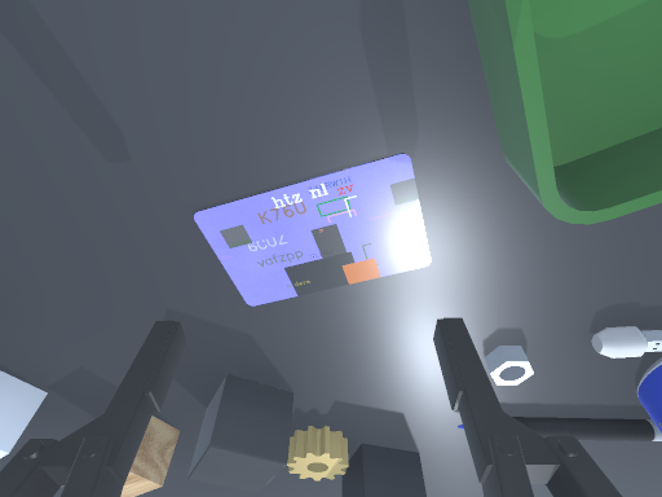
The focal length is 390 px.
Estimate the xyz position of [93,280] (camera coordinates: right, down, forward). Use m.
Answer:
(-0.106, 0.014, 0.175)

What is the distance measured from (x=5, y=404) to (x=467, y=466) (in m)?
0.292

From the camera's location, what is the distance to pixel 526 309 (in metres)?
0.185

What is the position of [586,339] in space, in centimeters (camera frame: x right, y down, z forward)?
(12.9, 4.6, 19.8)

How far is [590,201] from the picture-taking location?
119mm

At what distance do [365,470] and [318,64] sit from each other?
0.237 meters

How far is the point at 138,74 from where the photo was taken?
0.403ft

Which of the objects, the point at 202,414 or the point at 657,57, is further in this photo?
the point at 202,414

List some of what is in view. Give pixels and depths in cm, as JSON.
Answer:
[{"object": "cube", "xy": [383, 473], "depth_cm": 25.2}, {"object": "plug", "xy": [626, 342], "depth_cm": 18.3}, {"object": "nut", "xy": [507, 359], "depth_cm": 19.4}, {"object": "marker", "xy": [594, 429], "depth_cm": 23.3}, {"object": "card", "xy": [321, 232], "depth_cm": 15.8}, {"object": "gear", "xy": [318, 451], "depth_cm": 24.1}]

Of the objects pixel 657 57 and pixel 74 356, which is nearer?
pixel 657 57

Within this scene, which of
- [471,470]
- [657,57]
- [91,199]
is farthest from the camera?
[471,470]

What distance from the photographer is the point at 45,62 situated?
12.1 cm

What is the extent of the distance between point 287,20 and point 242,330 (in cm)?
13.8

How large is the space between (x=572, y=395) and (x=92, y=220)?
0.264m

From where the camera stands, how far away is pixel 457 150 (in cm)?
13.8

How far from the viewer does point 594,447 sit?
265 mm

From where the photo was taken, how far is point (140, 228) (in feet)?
0.519

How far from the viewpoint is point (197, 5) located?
0.112m
